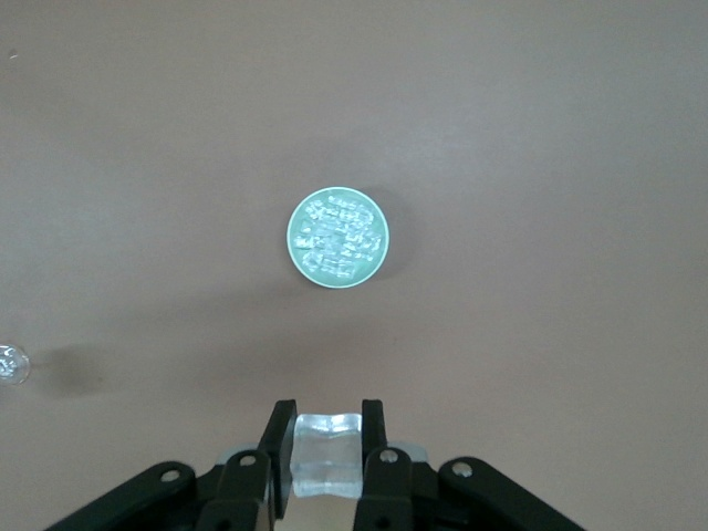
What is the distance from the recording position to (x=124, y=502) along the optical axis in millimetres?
98

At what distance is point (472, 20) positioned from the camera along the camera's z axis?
22.58 inches

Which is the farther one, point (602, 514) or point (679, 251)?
point (602, 514)

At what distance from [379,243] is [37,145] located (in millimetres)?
521

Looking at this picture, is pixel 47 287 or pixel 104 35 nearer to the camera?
pixel 104 35

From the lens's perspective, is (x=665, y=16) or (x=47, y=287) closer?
(x=665, y=16)

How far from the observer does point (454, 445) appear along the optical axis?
662 millimetres

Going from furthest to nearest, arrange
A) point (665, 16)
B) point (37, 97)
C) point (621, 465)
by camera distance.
point (621, 465), point (37, 97), point (665, 16)

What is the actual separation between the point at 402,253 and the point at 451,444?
308 millimetres

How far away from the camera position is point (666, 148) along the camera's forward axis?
0.587m

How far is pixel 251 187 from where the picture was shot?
616 mm

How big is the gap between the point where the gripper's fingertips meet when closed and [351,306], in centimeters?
47.2

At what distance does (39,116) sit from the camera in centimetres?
61.3

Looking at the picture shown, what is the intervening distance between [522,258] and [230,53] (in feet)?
1.651

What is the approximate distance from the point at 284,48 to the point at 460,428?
61.3cm

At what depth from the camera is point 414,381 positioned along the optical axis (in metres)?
0.649

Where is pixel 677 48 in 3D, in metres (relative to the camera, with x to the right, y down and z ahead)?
(0.430, -0.294, 0.569)

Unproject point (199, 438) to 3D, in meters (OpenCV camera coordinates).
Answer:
(-0.249, 0.272, 0.675)

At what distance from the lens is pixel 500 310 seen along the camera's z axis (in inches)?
24.72

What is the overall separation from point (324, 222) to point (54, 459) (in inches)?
23.30

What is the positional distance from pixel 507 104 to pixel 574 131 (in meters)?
0.101

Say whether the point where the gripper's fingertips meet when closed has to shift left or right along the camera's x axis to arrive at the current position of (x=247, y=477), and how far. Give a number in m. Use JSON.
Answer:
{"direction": "left", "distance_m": 0.017}

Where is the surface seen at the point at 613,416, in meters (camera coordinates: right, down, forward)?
(0.391, 0.227, 0.646)

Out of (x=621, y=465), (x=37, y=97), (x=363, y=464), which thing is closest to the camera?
(x=363, y=464)

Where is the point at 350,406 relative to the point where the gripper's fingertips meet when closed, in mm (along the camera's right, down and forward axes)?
(1, 154, 494)

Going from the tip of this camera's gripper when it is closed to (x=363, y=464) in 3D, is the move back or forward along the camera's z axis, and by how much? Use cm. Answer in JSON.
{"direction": "back", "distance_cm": 4.0}

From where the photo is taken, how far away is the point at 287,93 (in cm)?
59.6
